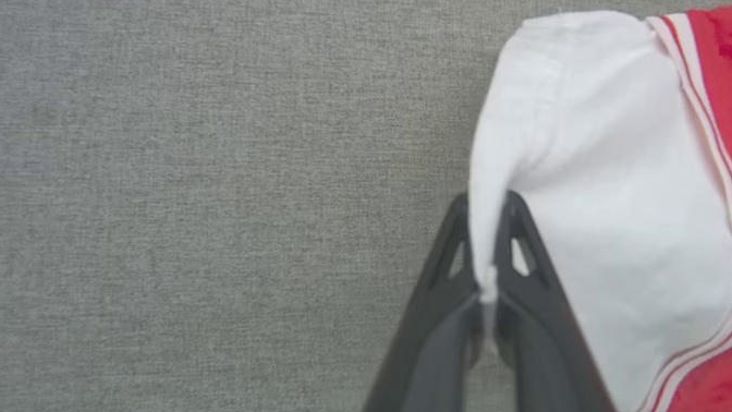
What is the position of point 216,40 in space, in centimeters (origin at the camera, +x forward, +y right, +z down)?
(19.4, -5.1, -5.8)

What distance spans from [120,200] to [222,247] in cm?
3.5

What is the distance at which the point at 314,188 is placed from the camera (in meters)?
0.19

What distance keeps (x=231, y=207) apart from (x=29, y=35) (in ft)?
0.29

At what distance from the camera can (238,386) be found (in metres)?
0.18

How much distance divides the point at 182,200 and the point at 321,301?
0.183 ft

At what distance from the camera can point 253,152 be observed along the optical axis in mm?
188

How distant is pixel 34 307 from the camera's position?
18.2 centimetres

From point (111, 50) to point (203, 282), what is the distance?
8.5cm

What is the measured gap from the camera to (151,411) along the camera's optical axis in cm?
18.0

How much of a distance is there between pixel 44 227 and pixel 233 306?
6.3 centimetres

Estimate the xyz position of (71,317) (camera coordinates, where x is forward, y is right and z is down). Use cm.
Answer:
(18.1, -8.9, 3.4)

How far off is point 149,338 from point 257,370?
0.112 feet

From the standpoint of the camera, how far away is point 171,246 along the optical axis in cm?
18.4

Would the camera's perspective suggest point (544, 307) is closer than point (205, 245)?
Yes

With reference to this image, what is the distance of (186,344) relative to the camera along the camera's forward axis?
181 millimetres

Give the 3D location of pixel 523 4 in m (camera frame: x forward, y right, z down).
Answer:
(0.199, 0.062, -0.080)

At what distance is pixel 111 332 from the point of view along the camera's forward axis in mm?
181

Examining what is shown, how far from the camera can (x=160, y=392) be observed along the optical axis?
180mm

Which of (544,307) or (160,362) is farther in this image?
(160,362)

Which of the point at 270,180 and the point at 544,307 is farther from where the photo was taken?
the point at 270,180
